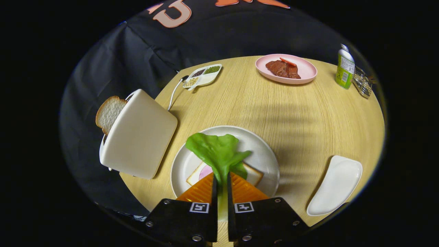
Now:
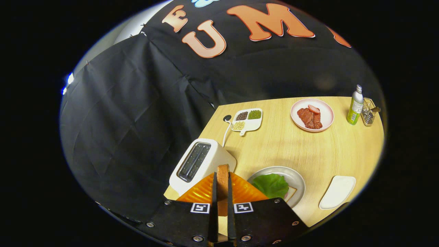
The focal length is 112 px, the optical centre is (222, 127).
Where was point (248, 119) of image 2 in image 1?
[203, 74]
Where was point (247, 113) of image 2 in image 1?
[204, 70]
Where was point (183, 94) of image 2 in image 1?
[147, 63]
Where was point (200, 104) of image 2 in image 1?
[164, 72]
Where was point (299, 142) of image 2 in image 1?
[266, 94]
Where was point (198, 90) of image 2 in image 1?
[163, 58]
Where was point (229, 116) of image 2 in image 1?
[187, 76]
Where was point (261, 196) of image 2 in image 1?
on the gripper
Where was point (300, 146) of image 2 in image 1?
[268, 100]
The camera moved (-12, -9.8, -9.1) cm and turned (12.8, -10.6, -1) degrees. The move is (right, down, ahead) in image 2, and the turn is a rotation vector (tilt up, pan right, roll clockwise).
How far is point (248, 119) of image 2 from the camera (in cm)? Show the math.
Match in image 1: (203, 74)
Lens distortion: too large to triangulate
Depth by eye ≈ 54.5 cm
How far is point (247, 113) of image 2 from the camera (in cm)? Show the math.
Match in image 1: (204, 70)
Lens distortion: too large to triangulate
Depth by eye ≈ 58.9 cm
